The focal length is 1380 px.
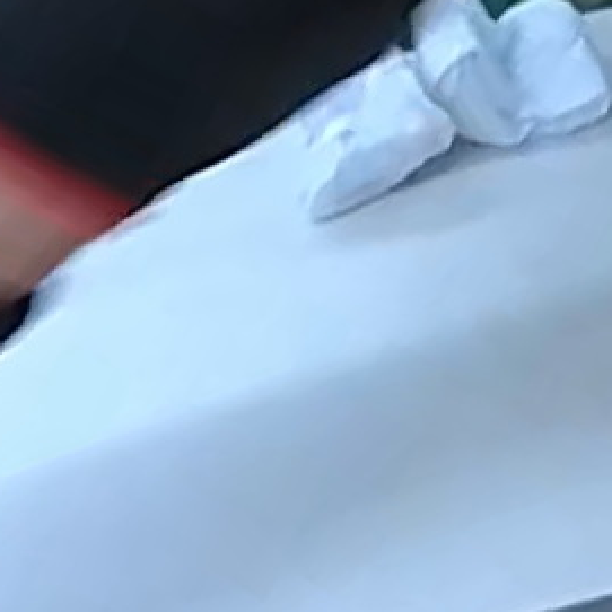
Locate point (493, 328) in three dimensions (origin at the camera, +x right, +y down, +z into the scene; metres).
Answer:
(0.093, 0.011, 0.692)

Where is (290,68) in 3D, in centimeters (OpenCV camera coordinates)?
(-0.3, -4.2, 24.3)

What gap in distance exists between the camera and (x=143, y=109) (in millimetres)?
235

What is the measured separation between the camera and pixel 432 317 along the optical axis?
69.7 centimetres

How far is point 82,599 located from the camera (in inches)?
25.48

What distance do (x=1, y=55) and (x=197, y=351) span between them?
478 mm

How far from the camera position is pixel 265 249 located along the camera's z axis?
704 mm

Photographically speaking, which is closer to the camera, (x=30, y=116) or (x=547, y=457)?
(x=30, y=116)

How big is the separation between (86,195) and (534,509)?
463mm

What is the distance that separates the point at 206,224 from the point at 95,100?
471 mm

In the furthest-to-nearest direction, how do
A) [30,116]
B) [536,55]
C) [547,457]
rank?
1. [536,55]
2. [547,457]
3. [30,116]

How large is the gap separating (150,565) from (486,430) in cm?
17.6

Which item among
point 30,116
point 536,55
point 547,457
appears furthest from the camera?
point 536,55

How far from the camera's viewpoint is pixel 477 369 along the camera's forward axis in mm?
688

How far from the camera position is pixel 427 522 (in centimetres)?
66.8

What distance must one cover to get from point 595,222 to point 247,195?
174mm

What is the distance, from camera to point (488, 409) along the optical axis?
0.683 meters

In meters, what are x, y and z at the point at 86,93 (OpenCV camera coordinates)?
(-0.036, -0.035, 0.228)

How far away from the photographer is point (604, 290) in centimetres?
68.8

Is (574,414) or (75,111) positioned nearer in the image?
(75,111)

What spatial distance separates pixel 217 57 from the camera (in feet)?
0.764

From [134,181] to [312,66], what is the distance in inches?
1.49
